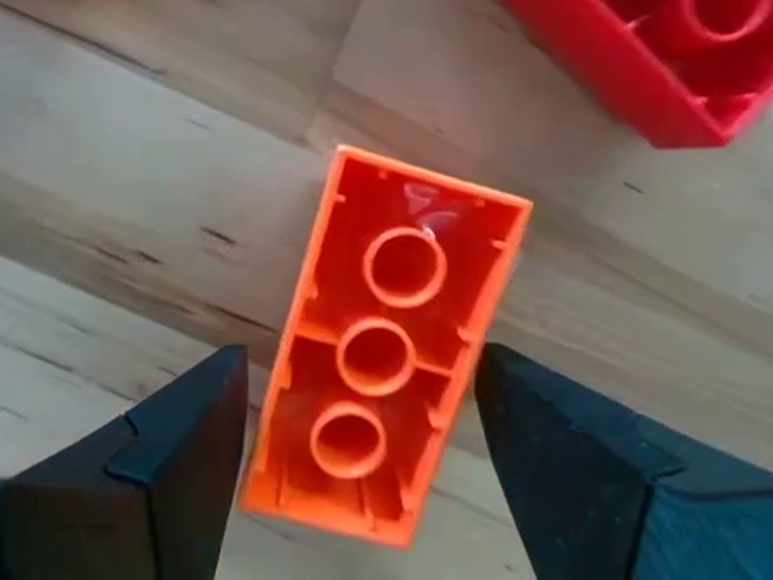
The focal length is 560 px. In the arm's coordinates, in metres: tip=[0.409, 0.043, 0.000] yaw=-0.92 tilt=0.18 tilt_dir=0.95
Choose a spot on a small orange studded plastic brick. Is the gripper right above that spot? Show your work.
Small orange studded plastic brick: at (389, 365)
Spot straight below the gripper: (371, 365)
Error right in the image ≈ 0.003 m
Error up in the image ≈ 0.004 m
Image right, in the arm's axes = (cos(yaw), sin(yaw)) = (cos(-0.92), sin(-0.92)) = (0.606, -0.796)
Image up, in the arm's axes = (-sin(yaw), cos(yaw)) = (0.796, 0.606)
Move = error right * image right + error up * image up = 0.003 * (0.606, -0.796) + 0.004 * (0.796, 0.606) = (0.005, 0.000) m
Target = tip + move = (0.409, 0.043) + (0.005, 0.000) = (0.414, 0.043) m
Distance to move = sqrt(0.005^2 + 0.000^2) = 0.005 m
Lined up (within 0.02 m)? 0.005 < 0.02, so yes
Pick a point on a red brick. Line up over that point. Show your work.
Red brick: at (651, 37)
Spot straight below the gripper: (371, 365)
Error right in the image ≈ 0.043 m
Error up in the image ≈ 0.059 m
Image right, in the arm's axes = (cos(yaw), sin(yaw)) = (cos(-0.92), sin(-0.92)) = (0.606, -0.796)
Image up, in the arm's axes = (-sin(yaw), cos(yaw)) = (0.796, 0.606)
Move = error right * image right + error up * image up = 0.043 * (0.606, -0.796) + 0.059 * (0.796, 0.606) = (0.073, 0.002) m
Target = tip + move = (0.409, 0.043) + (0.073, 0.002) = (0.482, 0.045) m
Distance to move = sqrt(0.073^2 + 0.002^2) = 0.073 m
Already lined up (within 0.02 m)? 0.073 >= 0.02, so no
